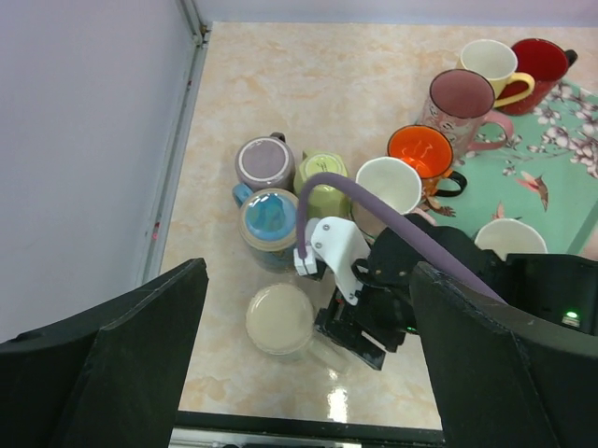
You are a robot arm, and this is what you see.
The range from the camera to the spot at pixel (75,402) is 68 millimeters.
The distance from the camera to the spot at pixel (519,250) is 436 millimeters.
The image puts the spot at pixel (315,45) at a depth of 698 millimeters.
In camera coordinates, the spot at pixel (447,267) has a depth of 150 millimeters.
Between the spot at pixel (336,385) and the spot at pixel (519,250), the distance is 285 millimeters.
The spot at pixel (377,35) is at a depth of 702 millimeters.
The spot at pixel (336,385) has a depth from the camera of 478 millimeters.
